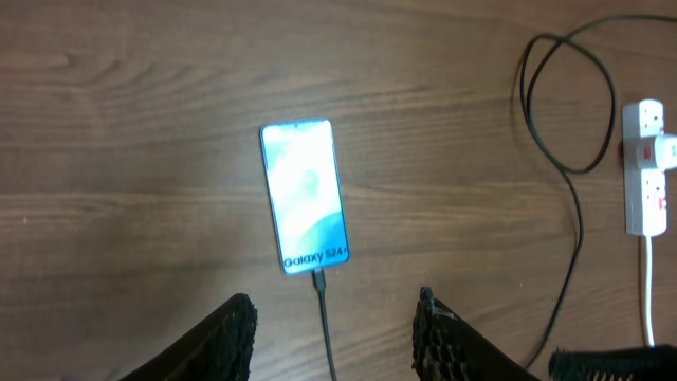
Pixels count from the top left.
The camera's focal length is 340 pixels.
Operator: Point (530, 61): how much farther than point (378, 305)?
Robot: ~3 inches
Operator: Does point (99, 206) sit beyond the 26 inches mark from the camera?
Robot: no
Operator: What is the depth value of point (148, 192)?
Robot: ~13 inches
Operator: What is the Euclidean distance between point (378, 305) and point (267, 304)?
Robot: ~5 inches
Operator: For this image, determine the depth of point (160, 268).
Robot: ~13 inches
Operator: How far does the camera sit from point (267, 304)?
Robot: ~14 inches
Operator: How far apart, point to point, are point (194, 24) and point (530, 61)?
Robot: ~17 inches
